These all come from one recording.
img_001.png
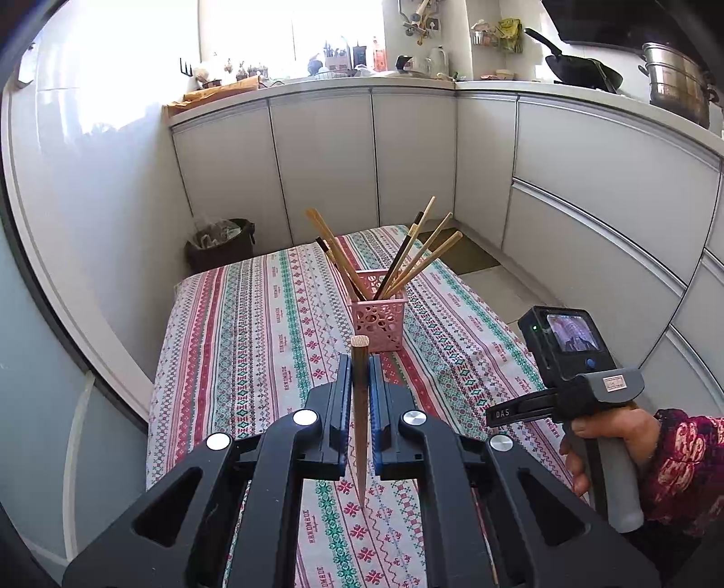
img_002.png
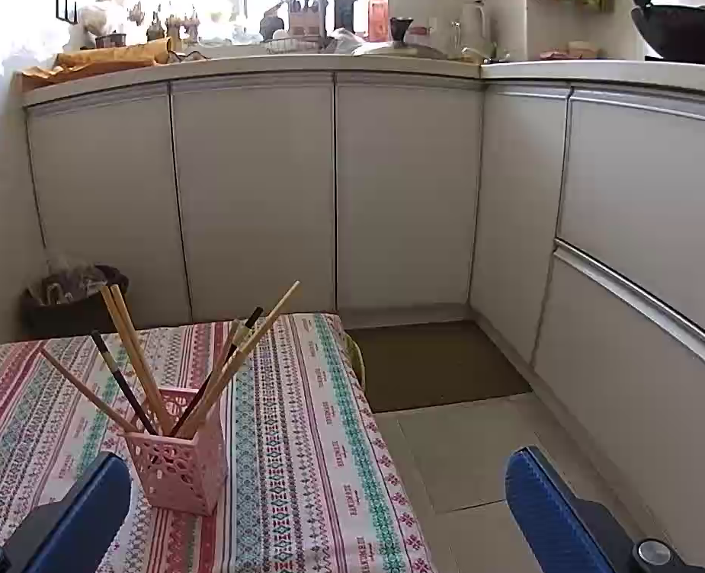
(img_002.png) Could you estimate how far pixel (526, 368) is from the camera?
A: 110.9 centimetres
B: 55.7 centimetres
A
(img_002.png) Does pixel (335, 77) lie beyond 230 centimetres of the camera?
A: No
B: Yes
A
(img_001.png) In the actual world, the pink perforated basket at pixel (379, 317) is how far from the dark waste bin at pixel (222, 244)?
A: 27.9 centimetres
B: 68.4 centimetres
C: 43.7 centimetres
B
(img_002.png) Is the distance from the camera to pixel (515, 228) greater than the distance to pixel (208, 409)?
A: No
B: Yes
B
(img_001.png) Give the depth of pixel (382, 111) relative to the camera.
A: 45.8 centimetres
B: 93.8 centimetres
B
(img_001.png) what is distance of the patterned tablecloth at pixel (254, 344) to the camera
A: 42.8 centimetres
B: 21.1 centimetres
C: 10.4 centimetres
A
